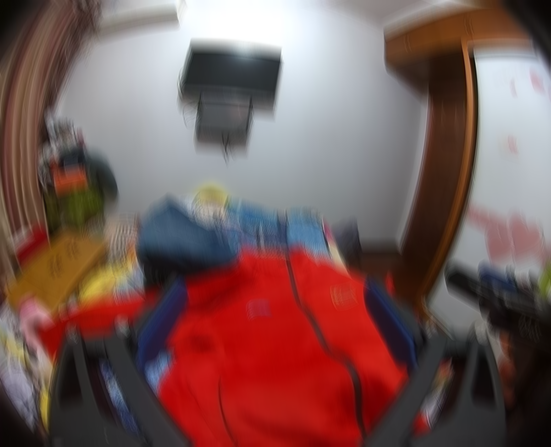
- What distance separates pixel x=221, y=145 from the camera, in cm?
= 145.7
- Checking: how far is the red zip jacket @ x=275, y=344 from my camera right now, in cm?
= 32.9
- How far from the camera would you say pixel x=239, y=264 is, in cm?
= 47.4
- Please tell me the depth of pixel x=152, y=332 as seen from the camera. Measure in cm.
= 7.2
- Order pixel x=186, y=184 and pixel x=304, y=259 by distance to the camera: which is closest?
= pixel x=304, y=259
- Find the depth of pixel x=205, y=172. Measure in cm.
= 149.9
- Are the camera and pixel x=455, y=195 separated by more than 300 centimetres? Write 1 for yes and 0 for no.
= 0
